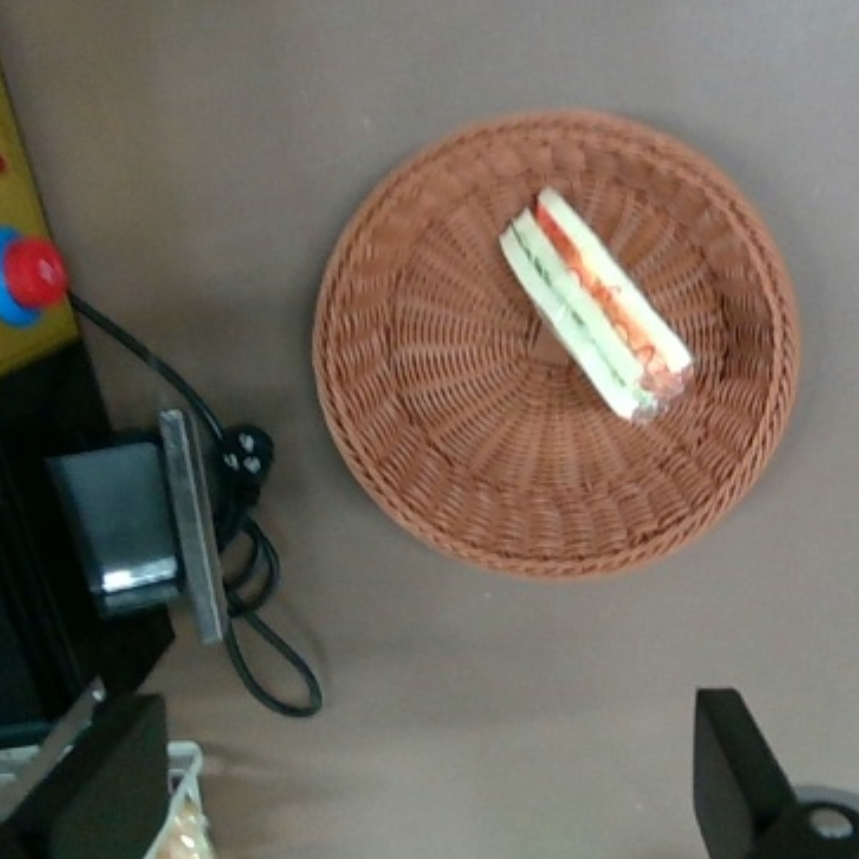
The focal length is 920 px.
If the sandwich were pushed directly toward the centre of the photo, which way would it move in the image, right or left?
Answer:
Left.
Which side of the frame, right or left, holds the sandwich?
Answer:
Right.
